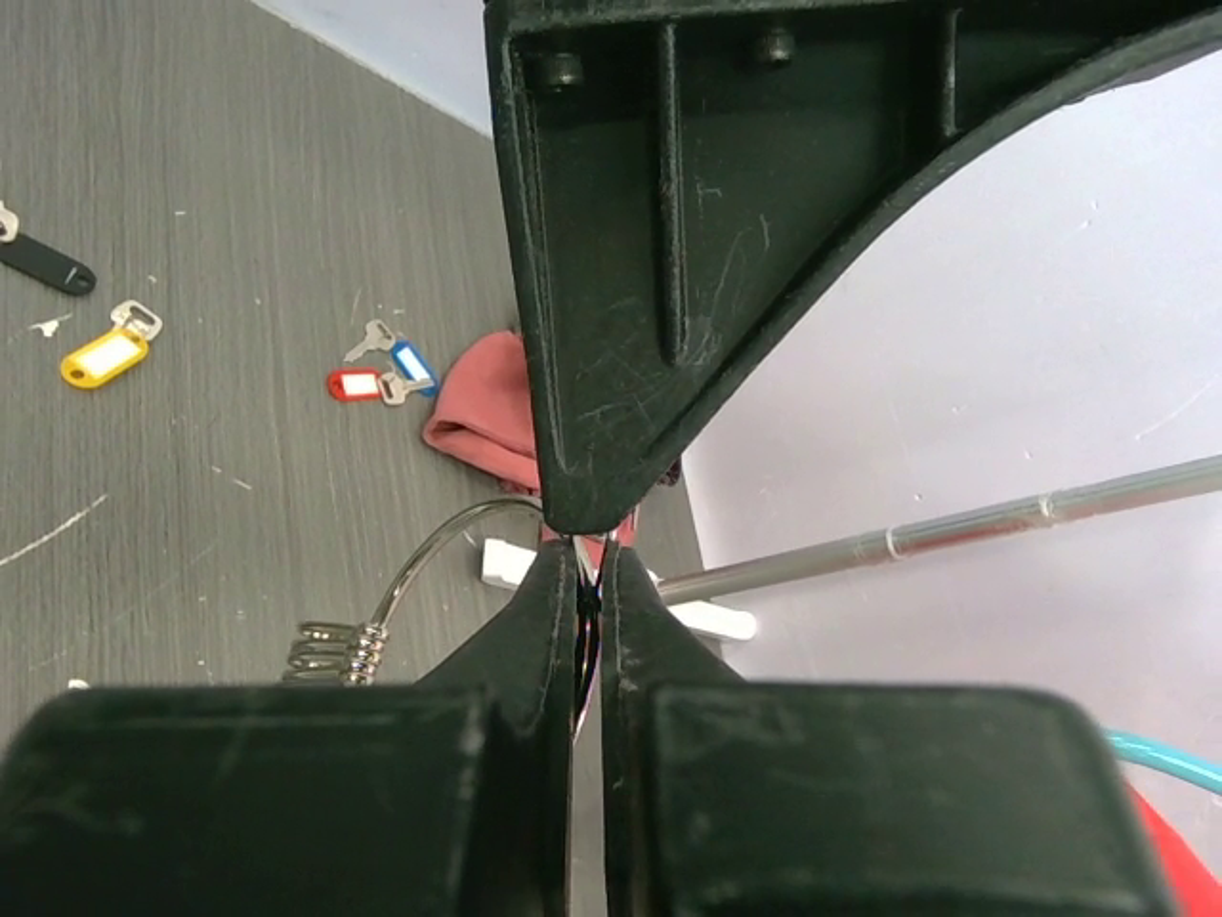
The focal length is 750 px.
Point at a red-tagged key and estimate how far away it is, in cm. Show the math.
Location: (346, 383)
Opposite edges: (327, 385), (379, 385)
Apparent size = 379 - 327 = 52 px
Actual size: about 3.7 cm
Distance from the camera = focal length * actual size / apparent size = 750 * 3.7 / 52 = 53.4 cm
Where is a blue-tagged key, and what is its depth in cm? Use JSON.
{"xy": [405, 354], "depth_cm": 58.0}
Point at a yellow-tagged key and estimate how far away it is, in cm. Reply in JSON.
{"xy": [121, 348], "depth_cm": 41.5}
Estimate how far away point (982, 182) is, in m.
0.699
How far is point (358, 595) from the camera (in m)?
0.488
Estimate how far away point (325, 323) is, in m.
0.537
